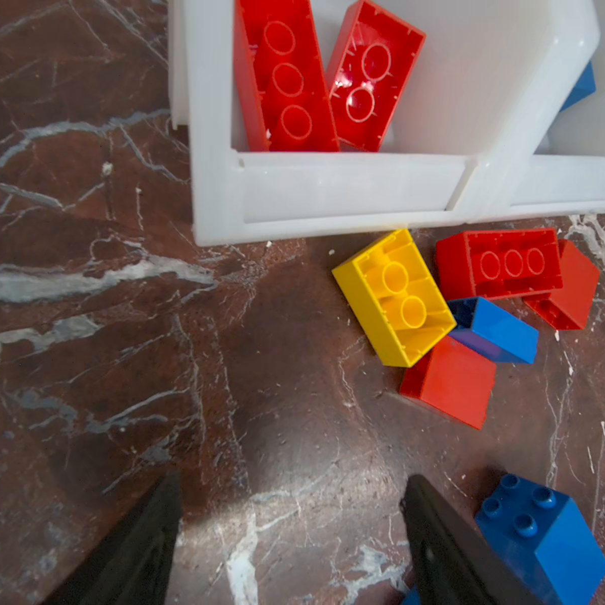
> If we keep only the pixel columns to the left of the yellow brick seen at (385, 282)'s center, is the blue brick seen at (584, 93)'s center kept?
no
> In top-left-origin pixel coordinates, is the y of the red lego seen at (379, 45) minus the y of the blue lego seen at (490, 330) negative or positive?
negative
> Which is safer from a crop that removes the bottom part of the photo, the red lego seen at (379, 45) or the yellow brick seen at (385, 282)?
the red lego
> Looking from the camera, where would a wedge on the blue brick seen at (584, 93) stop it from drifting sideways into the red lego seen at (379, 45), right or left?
left
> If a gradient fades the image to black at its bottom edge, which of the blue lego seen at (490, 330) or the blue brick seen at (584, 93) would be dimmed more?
the blue lego
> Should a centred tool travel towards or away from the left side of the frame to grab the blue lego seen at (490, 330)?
away from
